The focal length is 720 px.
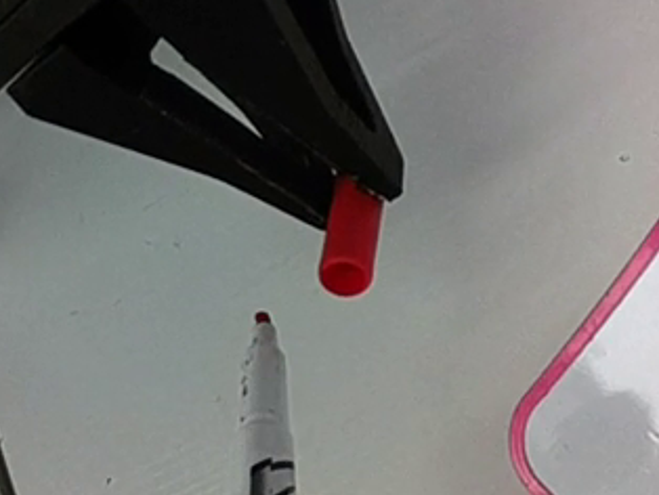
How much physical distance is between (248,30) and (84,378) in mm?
257

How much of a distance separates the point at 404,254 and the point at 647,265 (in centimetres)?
13.5

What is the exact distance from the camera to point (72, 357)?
0.337 meters

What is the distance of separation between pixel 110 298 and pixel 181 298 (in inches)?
1.54

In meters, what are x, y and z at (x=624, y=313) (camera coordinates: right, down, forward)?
(0.094, 0.022, 0.217)

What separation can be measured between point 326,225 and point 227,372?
0.594ft

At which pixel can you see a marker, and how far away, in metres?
[267, 439], 0.111 metres

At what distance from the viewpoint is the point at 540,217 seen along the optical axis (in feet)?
1.065

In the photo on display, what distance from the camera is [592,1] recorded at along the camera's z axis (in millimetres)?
380

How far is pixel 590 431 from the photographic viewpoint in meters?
0.228

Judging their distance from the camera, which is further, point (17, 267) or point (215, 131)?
point (17, 267)

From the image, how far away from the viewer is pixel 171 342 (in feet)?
1.088

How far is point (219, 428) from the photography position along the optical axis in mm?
307

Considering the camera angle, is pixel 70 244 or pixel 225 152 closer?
pixel 225 152

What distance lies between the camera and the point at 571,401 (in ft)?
0.760

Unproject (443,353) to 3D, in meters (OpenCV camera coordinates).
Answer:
(0.049, 0.045, 0.304)

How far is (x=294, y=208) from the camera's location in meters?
0.155

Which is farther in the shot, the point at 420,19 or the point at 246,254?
the point at 420,19
